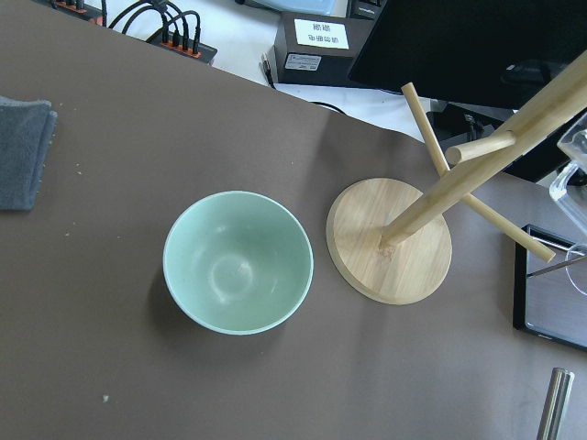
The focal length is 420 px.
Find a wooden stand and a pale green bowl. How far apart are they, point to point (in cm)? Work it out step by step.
Wooden stand: pixel (388, 237), depth: about 46.0 cm
Pale green bowl: pixel (239, 260), depth: about 42.5 cm
Gap across the image: about 15.8 cm
Depth gap = 46.0 - 42.5 = 3.5 cm
Distance = sqrt(gap across the image^2 + depth gap^2) = sqrt(15.8^2 + 3.5^2) = 16.2 cm
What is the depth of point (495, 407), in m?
0.440
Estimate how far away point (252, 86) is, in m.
0.528
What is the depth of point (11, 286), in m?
0.381
